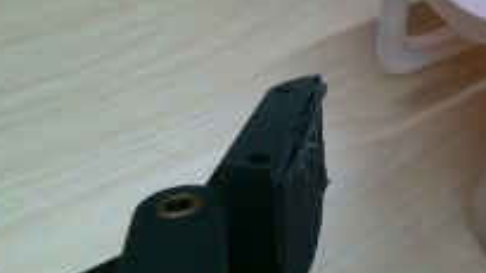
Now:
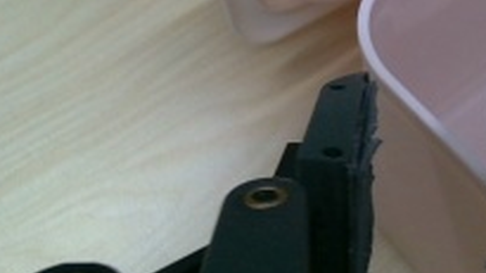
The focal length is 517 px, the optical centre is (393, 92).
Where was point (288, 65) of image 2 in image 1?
[408, 95]
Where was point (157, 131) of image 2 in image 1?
hidden
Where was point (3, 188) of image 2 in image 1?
[167, 164]
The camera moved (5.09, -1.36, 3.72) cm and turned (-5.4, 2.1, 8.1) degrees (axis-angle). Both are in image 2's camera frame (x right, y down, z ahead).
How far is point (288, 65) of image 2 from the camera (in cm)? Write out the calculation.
In image 1: (408, 95)
Lens distortion: small
Without the rotation = (408, 95) rotated by (5.4, -2.1, -8.1) degrees = (386, 46)
Disparity in x = 386 - 288 = 98 px
Pixels from centre = 386 - 393 = -7 px
Depth = (focal length × move right - pixels from centre × move ahead) / disparity = (517 × 5.09 - (-7) × 3.72) / 98 = (2631.53 - (-26.04)) / 98 = 2657.57 / 98 = 27.1 cm
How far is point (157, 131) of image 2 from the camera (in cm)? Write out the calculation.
In image 1: hidden, so can't triangulate
Estimated depth ≈ 24.6 cm
